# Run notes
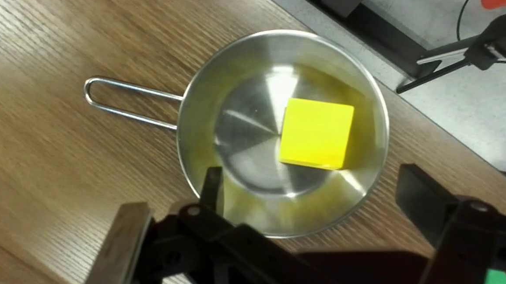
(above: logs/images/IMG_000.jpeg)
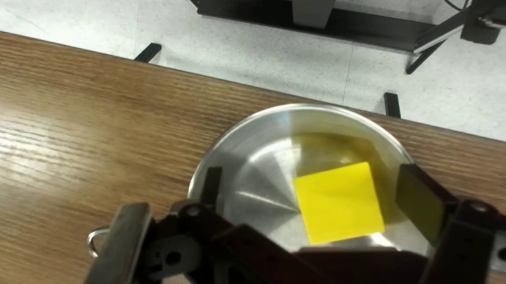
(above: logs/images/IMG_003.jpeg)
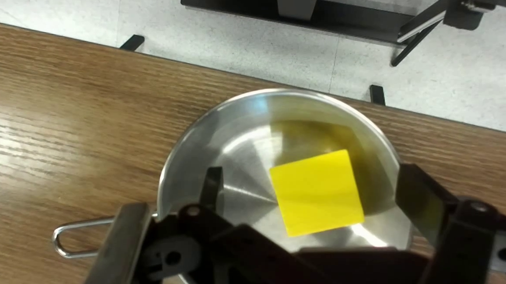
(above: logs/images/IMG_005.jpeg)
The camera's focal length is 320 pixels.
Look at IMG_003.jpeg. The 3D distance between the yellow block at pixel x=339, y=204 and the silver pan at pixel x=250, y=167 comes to 58 mm.
